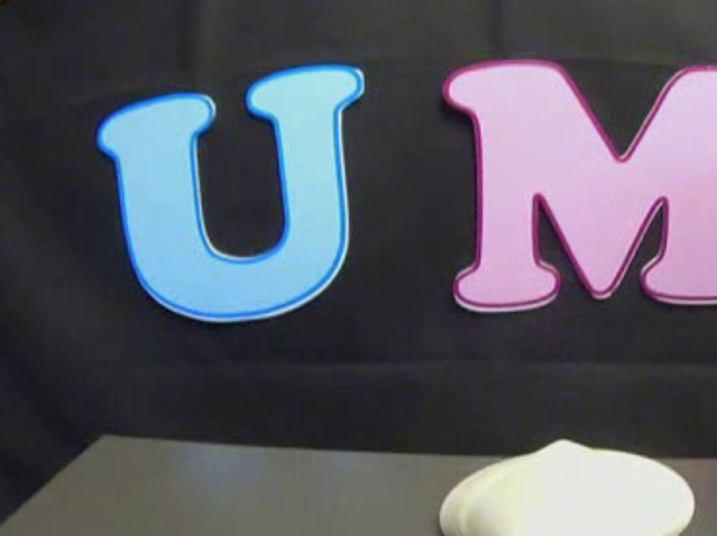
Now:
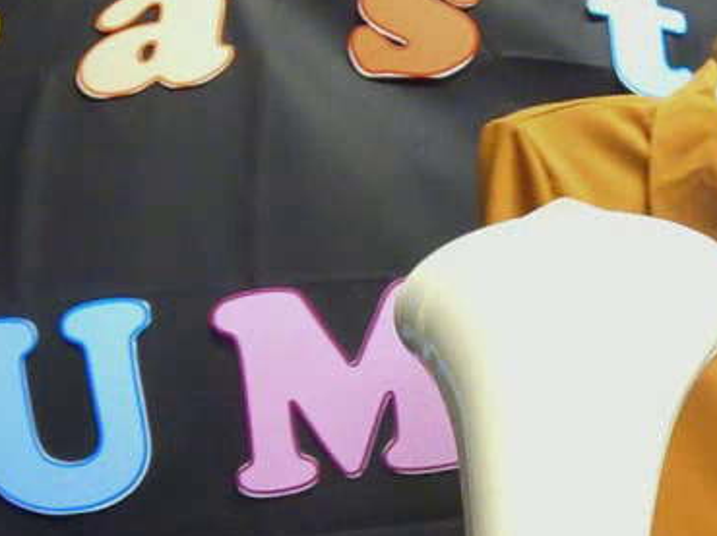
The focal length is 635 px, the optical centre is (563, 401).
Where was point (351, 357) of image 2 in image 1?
[619, 150]
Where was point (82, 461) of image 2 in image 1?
[258, 256]
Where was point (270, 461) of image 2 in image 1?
[499, 267]
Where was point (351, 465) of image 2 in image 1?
[601, 283]
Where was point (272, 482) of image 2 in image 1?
[498, 294]
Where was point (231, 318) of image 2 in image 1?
[470, 90]
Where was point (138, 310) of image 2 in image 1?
[348, 79]
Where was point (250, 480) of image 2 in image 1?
[471, 289]
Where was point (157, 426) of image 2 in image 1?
[360, 215]
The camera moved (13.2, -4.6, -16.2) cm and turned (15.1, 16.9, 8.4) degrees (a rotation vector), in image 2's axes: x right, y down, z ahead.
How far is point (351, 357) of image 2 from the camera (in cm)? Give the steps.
In image 1: (619, 150)
Lens distortion: too large to triangulate
Estimated depth ~ 84.5 cm
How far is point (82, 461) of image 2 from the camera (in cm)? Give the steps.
In image 1: (258, 256)
Lens distortion: too large to triangulate
Estimated depth ~ 68.7 cm
